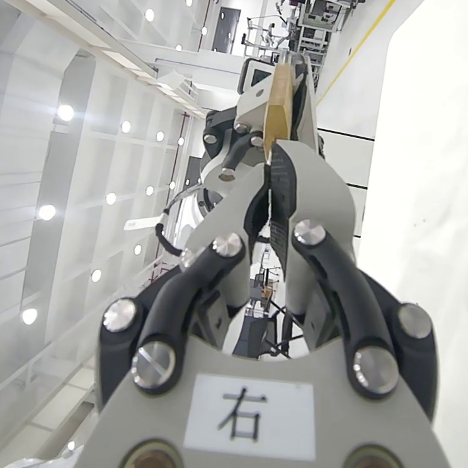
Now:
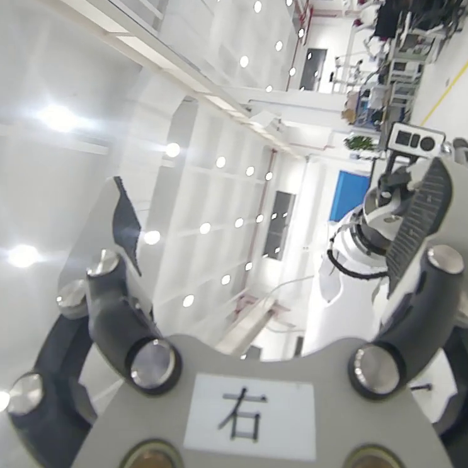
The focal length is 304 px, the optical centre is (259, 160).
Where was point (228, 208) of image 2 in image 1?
[138, 176]
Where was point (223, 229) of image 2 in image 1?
[132, 198]
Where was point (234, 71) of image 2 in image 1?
[138, 25]
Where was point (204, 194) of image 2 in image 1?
[109, 162]
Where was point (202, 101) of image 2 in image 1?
[100, 57]
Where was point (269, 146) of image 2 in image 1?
[180, 110]
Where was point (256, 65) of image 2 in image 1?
[163, 21]
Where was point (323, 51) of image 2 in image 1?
[236, 12]
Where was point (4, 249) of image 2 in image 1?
out of view
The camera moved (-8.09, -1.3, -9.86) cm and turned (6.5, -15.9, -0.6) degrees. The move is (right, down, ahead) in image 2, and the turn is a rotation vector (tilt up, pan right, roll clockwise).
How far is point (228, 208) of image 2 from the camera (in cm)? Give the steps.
In image 1: (138, 176)
Lens distortion: small
With the camera's turn undone = (138, 176) rotated by (-6.5, 15.9, 0.6) degrees = (227, 208)
Parallax in x = 227 − 228 = -1 px, too small to triangulate
Estimated depth ≈ 674.6 cm
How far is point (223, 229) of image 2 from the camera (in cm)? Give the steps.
In image 1: (132, 198)
Lens distortion: small
With the camera's turn undone = (132, 198) rotated by (-6.5, 15.9, 0.6) degrees = (221, 229)
Parallax in x = 221 − 223 = -2 px, too small to triangulate
Estimated depth ≈ 667.2 cm
